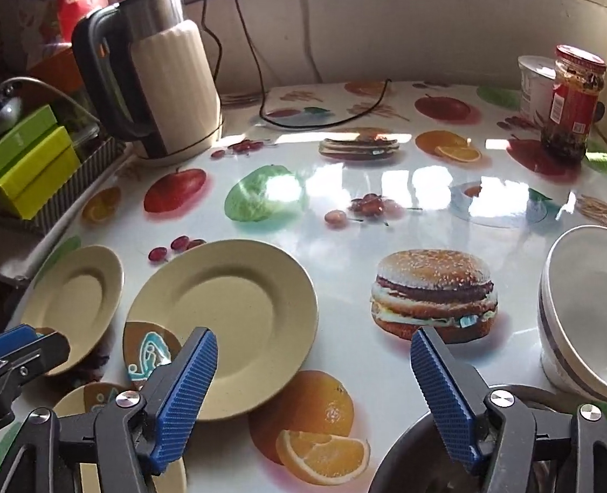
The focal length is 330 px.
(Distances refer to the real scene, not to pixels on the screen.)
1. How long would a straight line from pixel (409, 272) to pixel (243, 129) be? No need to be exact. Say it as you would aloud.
Thirteen inches
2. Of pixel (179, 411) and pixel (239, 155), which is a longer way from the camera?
Pixel (239, 155)
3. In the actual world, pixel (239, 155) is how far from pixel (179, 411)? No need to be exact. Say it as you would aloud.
Fourteen inches
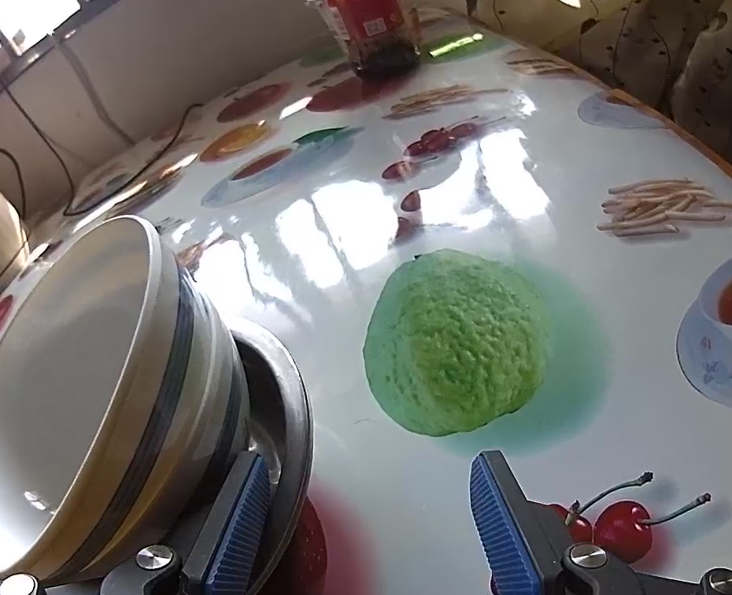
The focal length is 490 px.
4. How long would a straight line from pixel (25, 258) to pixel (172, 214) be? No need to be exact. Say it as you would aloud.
Eleven inches
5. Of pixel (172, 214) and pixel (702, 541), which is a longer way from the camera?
Pixel (172, 214)
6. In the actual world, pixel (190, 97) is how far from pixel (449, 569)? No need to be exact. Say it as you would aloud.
Twenty-six inches
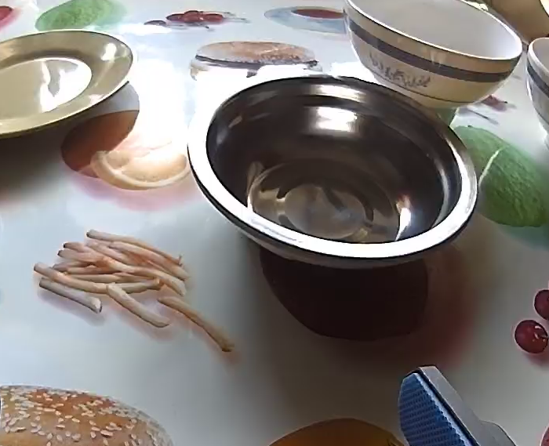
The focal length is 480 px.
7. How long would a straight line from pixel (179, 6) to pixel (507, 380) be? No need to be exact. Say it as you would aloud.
Sixteen inches
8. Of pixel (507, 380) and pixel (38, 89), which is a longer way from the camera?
Pixel (38, 89)
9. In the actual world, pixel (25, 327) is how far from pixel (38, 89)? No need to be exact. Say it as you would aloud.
Seven inches
